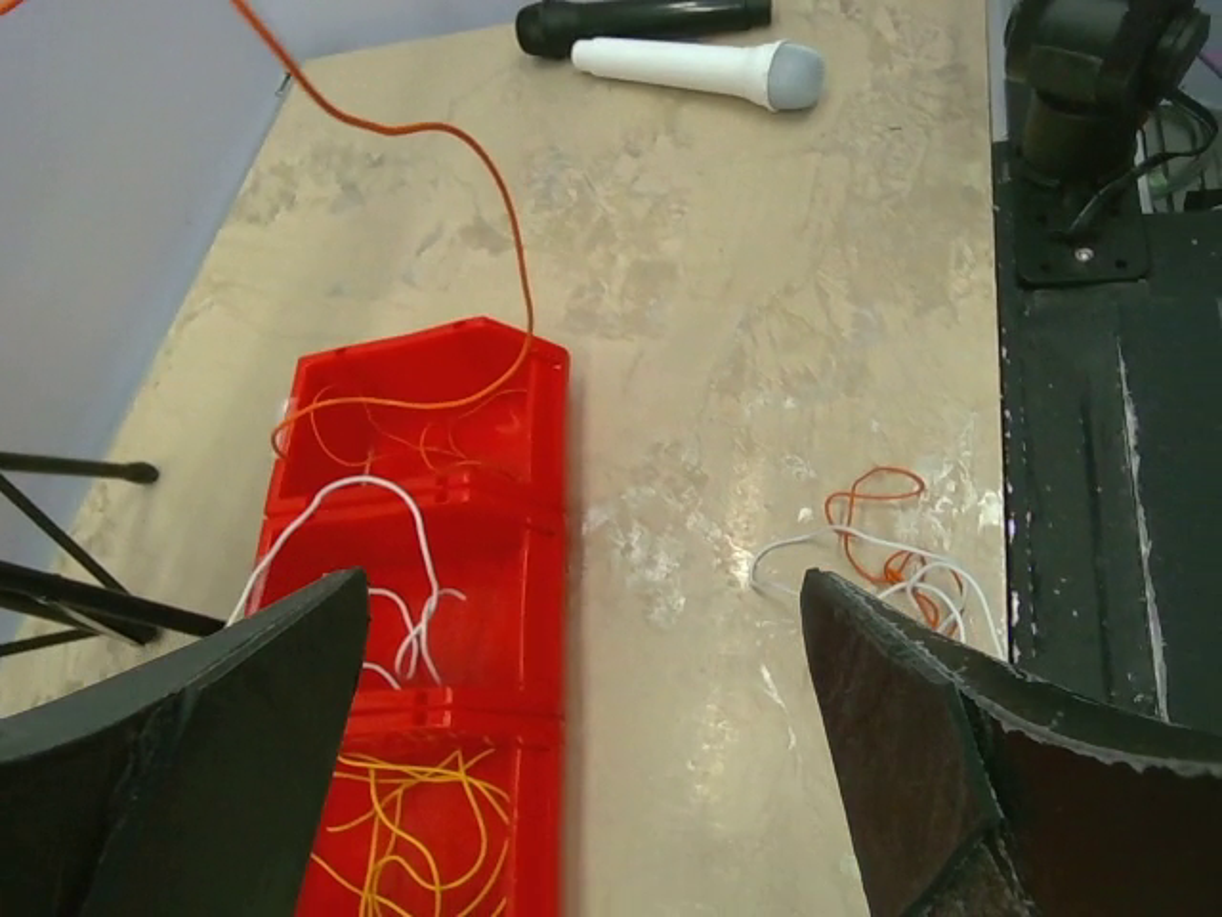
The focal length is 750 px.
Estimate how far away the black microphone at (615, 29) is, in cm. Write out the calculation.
Actual span ≈ 21.1 cm
Edges: (516, 29), (747, 29)
Span in the image = 747 - 516 = 231 px
Depth = focal length × actual span / span in the image = 750 × 21.1 / 231 = 68.5 cm
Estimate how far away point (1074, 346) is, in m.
0.43
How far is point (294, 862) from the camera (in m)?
0.11
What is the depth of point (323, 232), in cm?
68.8
